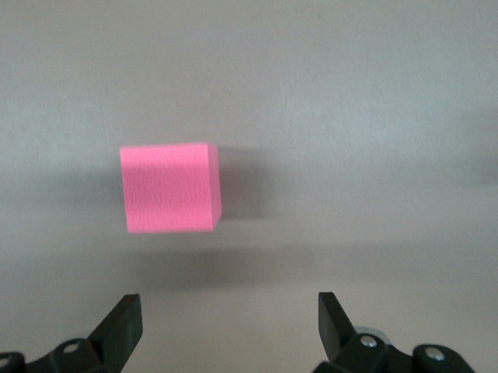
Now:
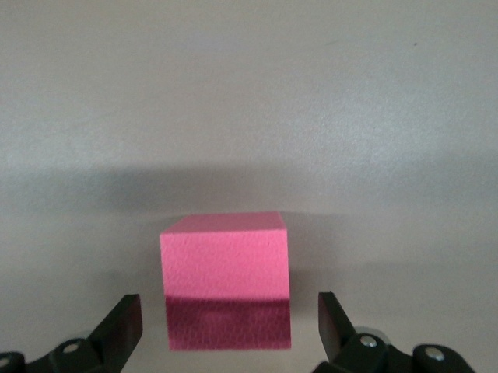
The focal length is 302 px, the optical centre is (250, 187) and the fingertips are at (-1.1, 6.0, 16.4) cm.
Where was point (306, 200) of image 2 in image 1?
[239, 136]
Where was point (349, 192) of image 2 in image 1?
[274, 130]
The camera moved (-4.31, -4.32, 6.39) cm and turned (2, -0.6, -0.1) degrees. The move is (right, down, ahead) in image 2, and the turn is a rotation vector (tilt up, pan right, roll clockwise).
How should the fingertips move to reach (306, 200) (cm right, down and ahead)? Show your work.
Match in image 1: (239, 136)
Lens distortion: small
With the camera's turn undone = (239, 136) rotated by (-2, 0.6, 0.1) degrees = (242, 147)
Shift in x = 242 − 306 = -64 px
Pixels from centre = 242 − 250 = -8 px
Depth = (focal length × move right − pixels from centre × move ahead) / shift = (302 × (-4.31) − (-8) × 6.39) / (-64) = (-1301.62 − (-51.12)) / (-64) = -1250.5 / (-64) = 19.5 cm
Right of the camera = (x − centre x) × depth / focal length = (306 − 250) × 19.5 / 302 = 3.6 cm
Down from the camera = (y − centre y) × depth / focal length = (200 − 187) × 19.5 / 302 = 0.8 cm
From the fingertips = (right, down, depth) − fingertips = (3.6, 0.8, 19.5) − (-1.1, 6.0, 16.4) = (4.7, -5.2, 3.1) cm
Between the fingers? no
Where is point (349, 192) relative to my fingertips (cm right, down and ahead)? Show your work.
Match in image 1: (274, 130)
Lens distortion: small
With the camera's turn undone = (274, 130) rotated by (-2, 0.6, 0.1) degrees = (277, 141)
Shift in x = 277 − 349 = -72 px
Pixels from centre = 277 − 250 = 27 px
Depth = (focal length × move right − pixels from centre × move ahead) / shift = (302 × (-4.31) − 27 × 6.39) / (-72) = (-1301.62 − 172.53) / (-72) = -1474.15 / (-72) = 20.5 cm
Right of the camera = (x − centre x) × depth / focal length = (349 − 250) × 20.5 / 302 = 6.7 cm
Down from the camera = (y − centre y) × depth / focal length = (192 − 187) × 20.5 / 302 = 0.3 cm
From the fingertips = (right, down, depth) − fingertips = (6.7, 0.3, 20.5) − (-1.1, 6.0, 16.4) = (7.8, -5.7, 4.1) cm
Between the fingers? no
